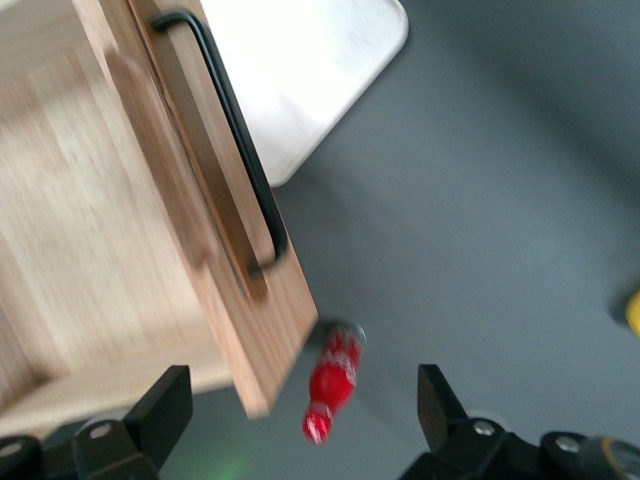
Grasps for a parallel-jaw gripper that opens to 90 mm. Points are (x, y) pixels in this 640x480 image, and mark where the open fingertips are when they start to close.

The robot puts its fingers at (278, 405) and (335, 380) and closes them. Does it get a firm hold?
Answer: No

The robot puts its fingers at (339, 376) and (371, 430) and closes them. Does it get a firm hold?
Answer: No

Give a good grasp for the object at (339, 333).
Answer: [[308, 385], [340, 437]]

